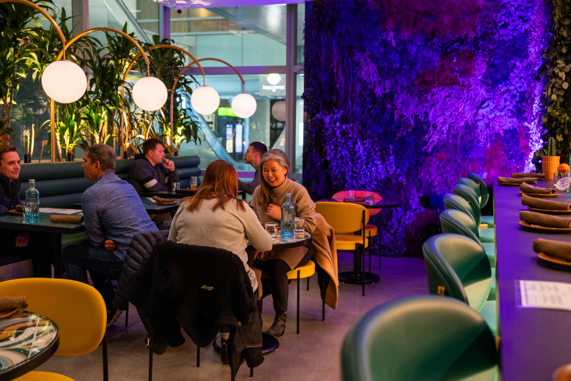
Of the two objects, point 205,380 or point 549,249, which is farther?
point 205,380

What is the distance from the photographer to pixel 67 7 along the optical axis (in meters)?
7.20

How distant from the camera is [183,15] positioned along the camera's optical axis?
29.5 ft

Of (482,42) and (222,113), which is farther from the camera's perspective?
(222,113)

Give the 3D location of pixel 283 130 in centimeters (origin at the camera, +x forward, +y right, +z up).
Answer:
(844, -4, 103)

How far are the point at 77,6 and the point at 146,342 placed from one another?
6019 mm

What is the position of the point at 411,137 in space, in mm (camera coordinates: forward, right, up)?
(6273, 1587, 670)

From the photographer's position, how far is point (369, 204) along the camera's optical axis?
17.2ft

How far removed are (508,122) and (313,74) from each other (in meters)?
2.52

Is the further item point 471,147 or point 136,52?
point 136,52

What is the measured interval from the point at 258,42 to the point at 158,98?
132 inches

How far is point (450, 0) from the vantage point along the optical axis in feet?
19.7

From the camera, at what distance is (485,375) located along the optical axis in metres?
1.22

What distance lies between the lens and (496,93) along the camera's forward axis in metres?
6.03

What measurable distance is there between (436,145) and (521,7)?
186 cm

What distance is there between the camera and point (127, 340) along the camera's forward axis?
3678 millimetres

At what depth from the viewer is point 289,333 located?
12.9ft

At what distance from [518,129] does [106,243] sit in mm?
4918

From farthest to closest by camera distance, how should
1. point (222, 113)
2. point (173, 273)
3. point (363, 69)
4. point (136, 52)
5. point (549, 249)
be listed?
point (222, 113)
point (136, 52)
point (363, 69)
point (173, 273)
point (549, 249)

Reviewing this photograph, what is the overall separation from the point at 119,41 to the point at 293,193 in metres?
4.57

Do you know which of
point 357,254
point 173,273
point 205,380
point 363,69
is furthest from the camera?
point 363,69

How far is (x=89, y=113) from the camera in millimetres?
6473

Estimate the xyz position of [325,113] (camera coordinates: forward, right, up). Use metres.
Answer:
(6.59, 0.53, 1.02)
